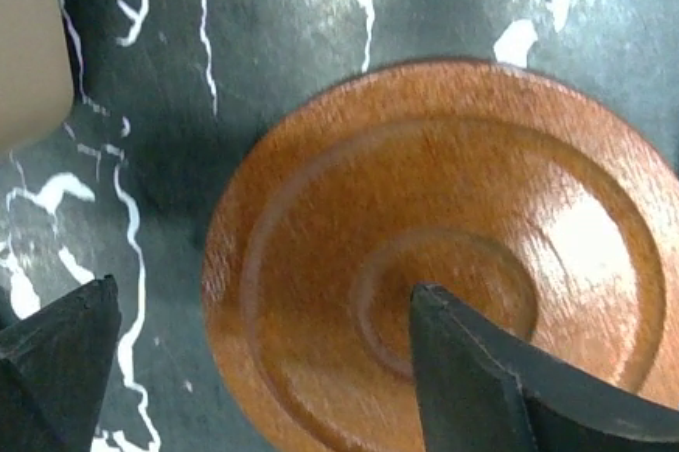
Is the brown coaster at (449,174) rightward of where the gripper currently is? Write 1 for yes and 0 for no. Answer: 1
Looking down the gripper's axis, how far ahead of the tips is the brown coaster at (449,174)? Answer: Approximately 14 mm.
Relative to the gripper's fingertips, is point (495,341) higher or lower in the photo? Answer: Lower.
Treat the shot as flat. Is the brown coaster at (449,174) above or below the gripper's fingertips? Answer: Above.
